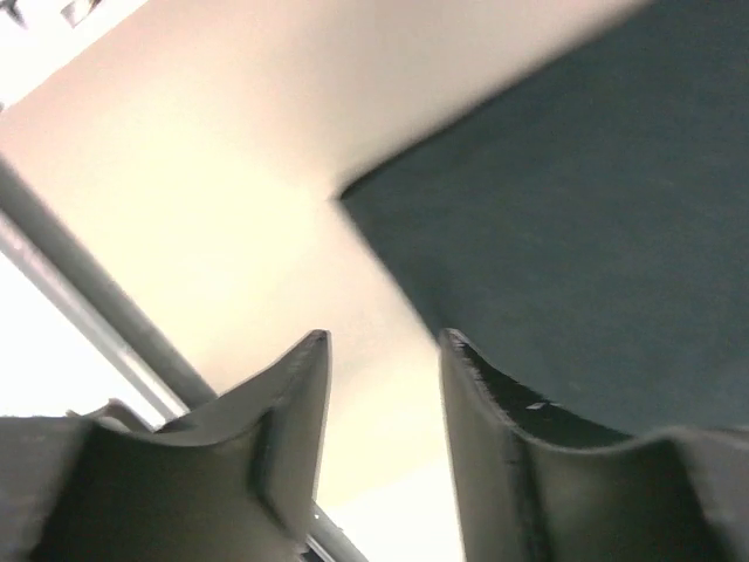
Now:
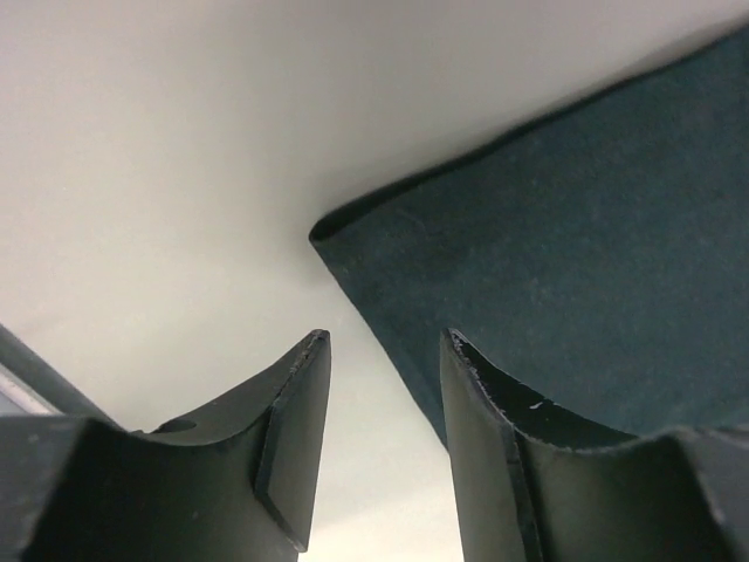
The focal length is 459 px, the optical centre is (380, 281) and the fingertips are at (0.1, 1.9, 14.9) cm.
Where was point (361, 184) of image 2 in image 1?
[370, 155]
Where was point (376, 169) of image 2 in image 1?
[379, 141]
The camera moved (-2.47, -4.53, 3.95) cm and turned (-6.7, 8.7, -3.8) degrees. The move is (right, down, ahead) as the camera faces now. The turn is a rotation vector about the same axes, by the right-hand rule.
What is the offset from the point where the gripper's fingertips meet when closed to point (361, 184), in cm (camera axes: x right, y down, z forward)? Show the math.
Same point in image 1: (370, 155)
Lens distortion: small
Without the rotation = (370, 155) rotated by (6.7, -8.7, 3.8) degrees = (308, 90)
Parallax in y = 90 - 184 = -94 px
Pixels from centre = 90 - 281 = -191 px
Depth = (focal length * move down - pixels from centre * move ahead) / parallax = (459 * (-4.53) - (-191) * 3.95) / (-94) = (-2079.27 - (-754.45)) / (-94) = -1324.82 / (-94) = 14.1 cm
Right of the camera = (x - centre x) * depth / focal length = (361 - 380) * 14.1 / 459 = -0.6 cm
Down from the camera = (y - centre y) * depth / focal length = (184 - 281) * 14.1 / 459 = -3.0 cm
Offset = (right, down, depth) - fingertips = (-0.6, -3.0, 14.1) - (0.1, 1.9, 14.9) = (-0.7, -4.9, -0.8) cm
Is that point where the fingertips would close? no
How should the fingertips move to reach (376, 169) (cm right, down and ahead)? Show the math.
Same point in image 1: (379, 141)
Lens distortion: small
Without the rotation = (379, 141) rotated by (6.7, -8.7, 3.8) degrees = (319, 76)
Parallax in y = 76 - 169 = -93 px
Pixels from centre = 76 - 281 = -205 px
Depth = (focal length * move down - pixels from centre * move ahead) / parallax = (459 * (-4.53) - (-205) * 3.95) / (-93) = (-2079.27 - (-809.75)) / (-93) = -1269.52 / (-93) = 13.7 cm
Right of the camera = (x - centre x) * depth / focal length = (376 - 380) * 13.7 / 459 = -0.1 cm
Down from the camera = (y - centre y) * depth / focal length = (169 - 281) * 13.7 / 459 = -3.3 cm
Offset = (right, down, depth) - fingertips = (-0.1, -3.3, 13.7) - (0.1, 1.9, 14.9) = (-0.2, -5.2, -1.2) cm
Is that point where the fingertips would close? no
